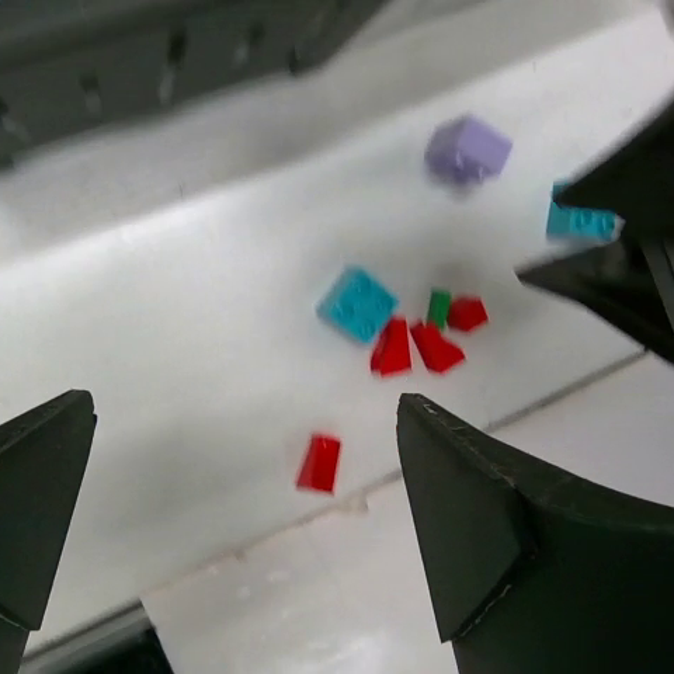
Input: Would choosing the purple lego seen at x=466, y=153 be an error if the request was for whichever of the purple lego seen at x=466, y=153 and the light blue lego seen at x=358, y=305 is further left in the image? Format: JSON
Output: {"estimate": "yes"}
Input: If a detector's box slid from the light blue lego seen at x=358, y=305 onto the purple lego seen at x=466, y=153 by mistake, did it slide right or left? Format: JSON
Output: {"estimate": "right"}
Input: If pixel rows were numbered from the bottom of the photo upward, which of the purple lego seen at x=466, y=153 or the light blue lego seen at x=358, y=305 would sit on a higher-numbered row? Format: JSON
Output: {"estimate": "the purple lego"}
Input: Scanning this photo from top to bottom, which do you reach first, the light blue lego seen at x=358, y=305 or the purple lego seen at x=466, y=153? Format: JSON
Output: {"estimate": "the purple lego"}
